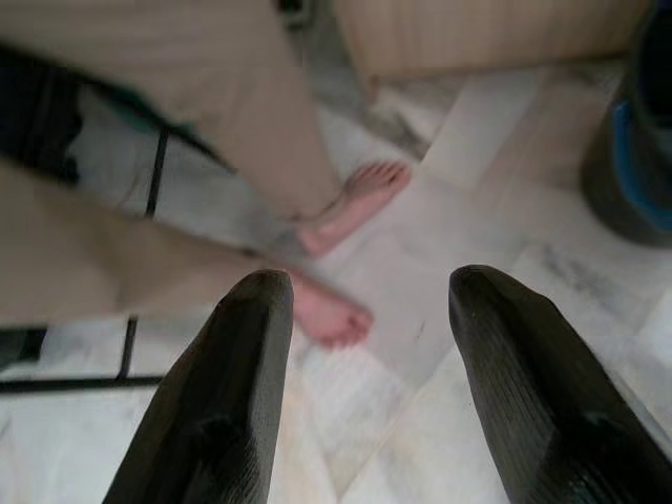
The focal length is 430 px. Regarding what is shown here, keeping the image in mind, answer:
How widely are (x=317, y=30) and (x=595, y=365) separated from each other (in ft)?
3.233

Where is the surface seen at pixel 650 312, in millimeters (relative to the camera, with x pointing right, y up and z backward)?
(474, -94, -647)

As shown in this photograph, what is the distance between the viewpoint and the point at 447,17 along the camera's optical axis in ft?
1.982

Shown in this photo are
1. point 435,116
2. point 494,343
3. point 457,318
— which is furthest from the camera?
point 435,116

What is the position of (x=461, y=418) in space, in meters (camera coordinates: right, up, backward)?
(0.195, -0.266, -0.676)

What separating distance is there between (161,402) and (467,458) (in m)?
0.707

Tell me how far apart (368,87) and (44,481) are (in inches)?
39.44

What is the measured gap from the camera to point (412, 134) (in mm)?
812

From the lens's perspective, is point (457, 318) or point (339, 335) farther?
point (339, 335)

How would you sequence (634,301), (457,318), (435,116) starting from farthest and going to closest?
1. (435,116)
2. (634,301)
3. (457,318)

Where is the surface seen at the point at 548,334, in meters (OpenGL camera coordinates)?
(0.033, -0.013, -0.067)

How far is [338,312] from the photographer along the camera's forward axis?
28.84 inches

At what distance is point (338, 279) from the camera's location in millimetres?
779

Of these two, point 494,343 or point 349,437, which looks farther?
point 349,437

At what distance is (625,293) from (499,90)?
1.369 feet

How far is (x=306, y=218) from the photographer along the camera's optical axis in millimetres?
636

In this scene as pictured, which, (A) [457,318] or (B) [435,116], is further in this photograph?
(B) [435,116]

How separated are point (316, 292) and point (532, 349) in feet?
2.225

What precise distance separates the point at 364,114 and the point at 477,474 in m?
0.660

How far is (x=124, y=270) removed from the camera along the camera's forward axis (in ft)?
1.348

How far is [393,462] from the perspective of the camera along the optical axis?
2.252ft

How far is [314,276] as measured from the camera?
0.792m

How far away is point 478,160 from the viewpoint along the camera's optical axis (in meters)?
0.772
